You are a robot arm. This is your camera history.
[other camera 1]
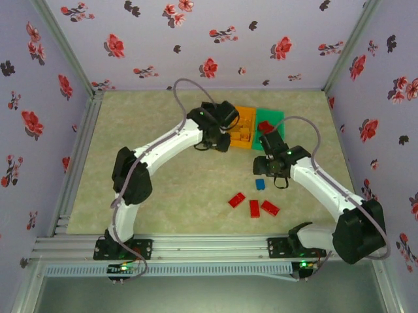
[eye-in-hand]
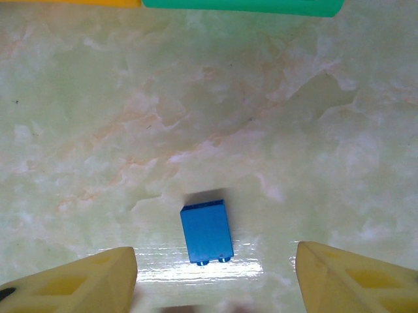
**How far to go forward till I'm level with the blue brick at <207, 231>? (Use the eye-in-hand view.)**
70 millimetres

